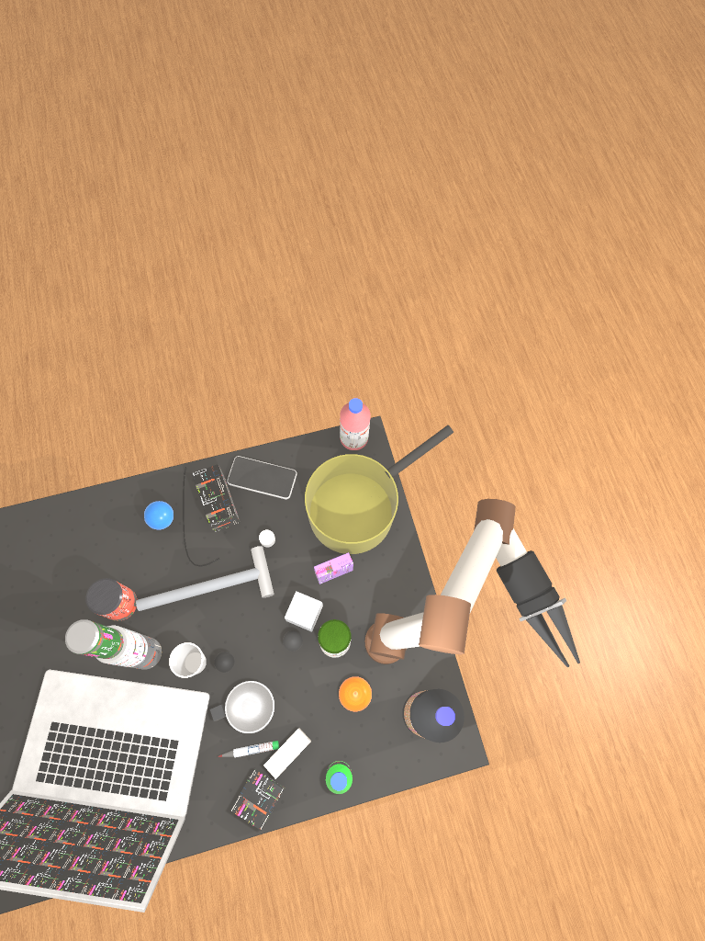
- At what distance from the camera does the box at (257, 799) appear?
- Approx. 1.27 m
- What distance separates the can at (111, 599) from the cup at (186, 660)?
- Approx. 0.21 m
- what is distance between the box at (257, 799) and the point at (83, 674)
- Approx. 0.44 m
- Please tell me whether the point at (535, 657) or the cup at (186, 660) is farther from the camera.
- The point at (535, 657)
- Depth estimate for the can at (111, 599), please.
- Approx. 1.32 m
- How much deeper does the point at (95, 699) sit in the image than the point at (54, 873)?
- Approx. 0.24 m
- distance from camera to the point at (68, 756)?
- Approx. 1.31 m
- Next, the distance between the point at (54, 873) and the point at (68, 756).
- Approx. 0.24 m
